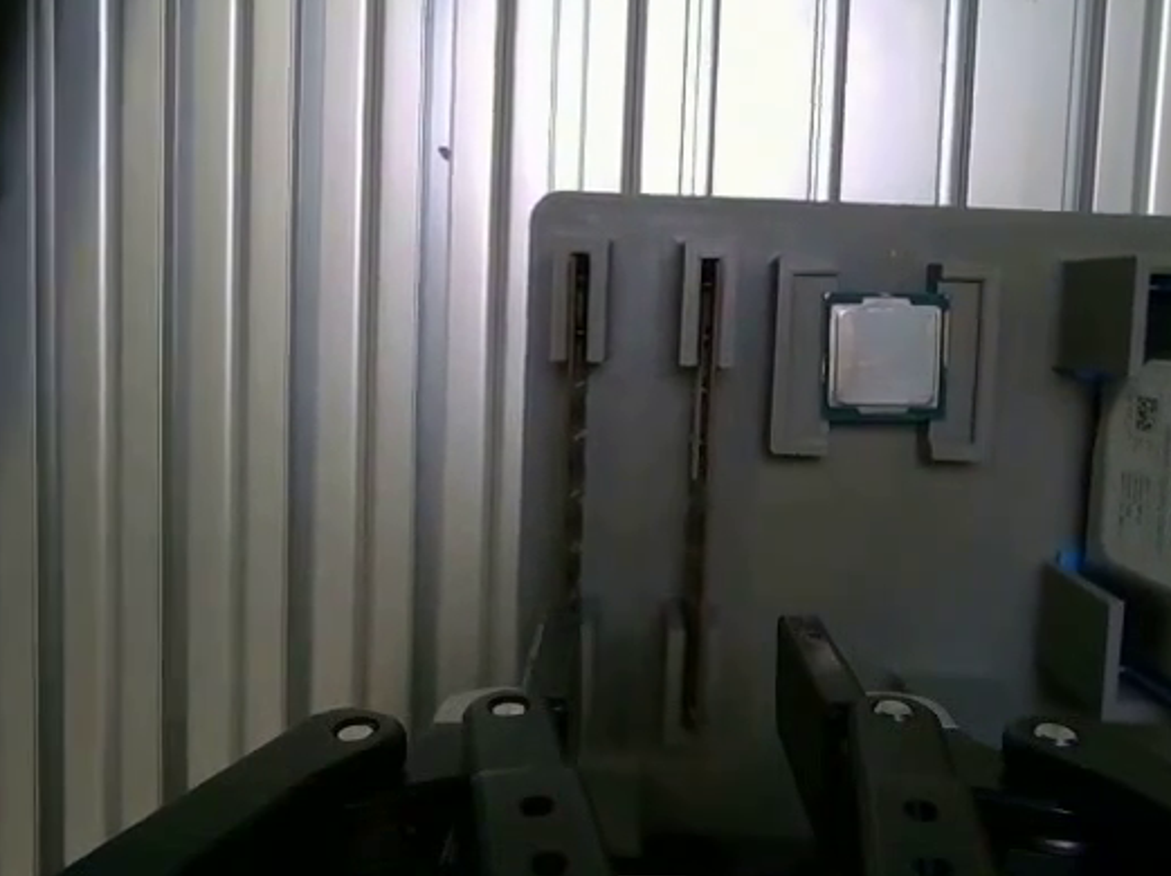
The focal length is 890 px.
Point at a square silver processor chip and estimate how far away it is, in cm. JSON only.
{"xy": [886, 338], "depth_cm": 25.5}
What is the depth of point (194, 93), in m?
0.268
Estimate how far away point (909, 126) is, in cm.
26.9
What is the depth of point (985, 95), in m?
0.268
